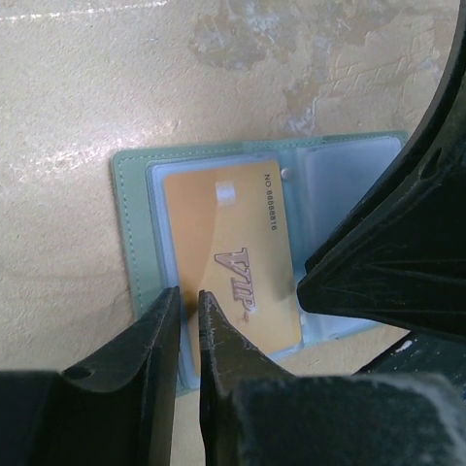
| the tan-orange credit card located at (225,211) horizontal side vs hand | Right |
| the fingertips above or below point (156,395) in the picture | Above |
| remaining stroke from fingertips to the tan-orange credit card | 0.033 m |
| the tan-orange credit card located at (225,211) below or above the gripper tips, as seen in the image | Above |
